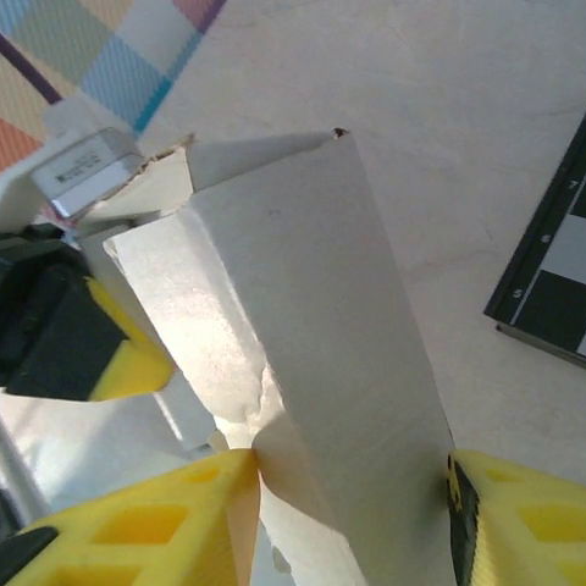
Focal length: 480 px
To reach the paper box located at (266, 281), the hand has to go left.
